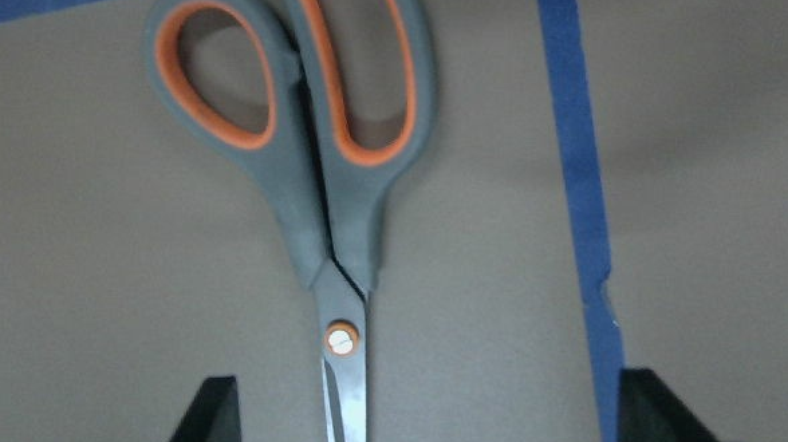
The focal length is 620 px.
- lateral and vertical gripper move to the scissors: Left by 27 mm / up by 49 mm
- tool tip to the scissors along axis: 20 mm
